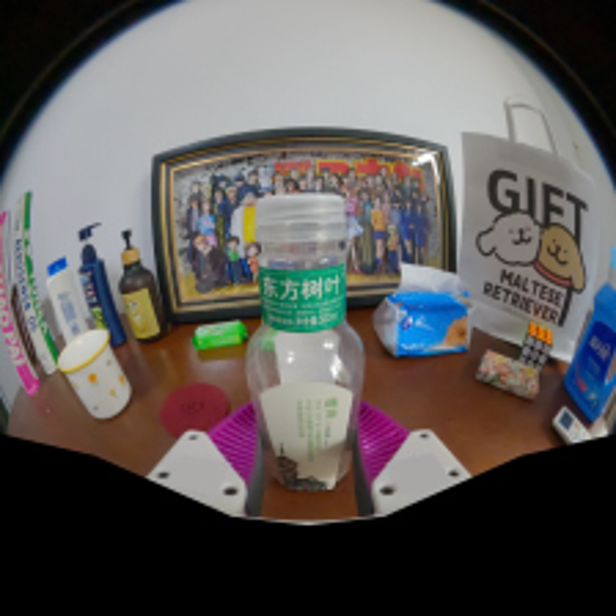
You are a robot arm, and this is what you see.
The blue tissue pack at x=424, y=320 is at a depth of 30.2 cm.
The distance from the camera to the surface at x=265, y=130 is 33.2 cm.
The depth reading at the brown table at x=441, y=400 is 23.0 cm.
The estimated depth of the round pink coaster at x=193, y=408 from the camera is 23.8 cm.
